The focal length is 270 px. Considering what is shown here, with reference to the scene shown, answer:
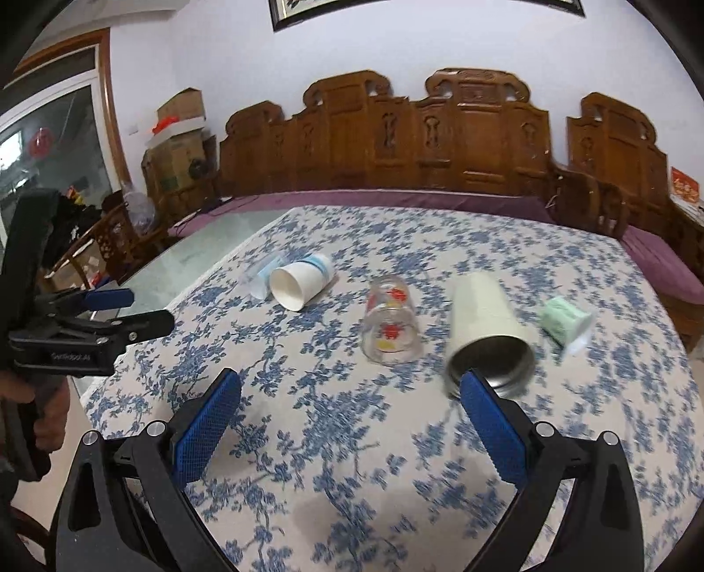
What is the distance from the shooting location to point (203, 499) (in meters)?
0.18

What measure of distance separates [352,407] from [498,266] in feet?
1.15

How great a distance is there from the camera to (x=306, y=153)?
1.42m

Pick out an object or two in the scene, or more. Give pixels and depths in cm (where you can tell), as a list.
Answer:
- printed glass [390,321]
- small green cup [566,323]: 24.2 cm
- white paper cup [299,281]: 36.7 cm
- cream steel tumbler [486,325]: 20.7 cm

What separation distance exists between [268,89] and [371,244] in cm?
156.8

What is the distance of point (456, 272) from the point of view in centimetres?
42.8

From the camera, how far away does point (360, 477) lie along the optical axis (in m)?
0.20

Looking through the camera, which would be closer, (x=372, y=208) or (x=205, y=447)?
(x=205, y=447)

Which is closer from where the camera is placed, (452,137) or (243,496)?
(243,496)

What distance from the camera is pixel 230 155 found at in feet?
5.38

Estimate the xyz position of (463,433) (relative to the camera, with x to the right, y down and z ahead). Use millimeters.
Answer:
(106, 129, 216)

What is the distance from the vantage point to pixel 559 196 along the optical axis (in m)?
0.78

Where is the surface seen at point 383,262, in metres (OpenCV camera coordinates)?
(0.060, -0.060, 0.481)

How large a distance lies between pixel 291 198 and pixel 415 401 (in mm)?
1367

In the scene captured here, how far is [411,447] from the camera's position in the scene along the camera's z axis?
0.22m

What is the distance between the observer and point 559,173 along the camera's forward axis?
75.3 centimetres

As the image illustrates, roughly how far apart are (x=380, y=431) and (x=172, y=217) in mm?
1879

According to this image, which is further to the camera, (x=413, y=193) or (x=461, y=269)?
(x=413, y=193)
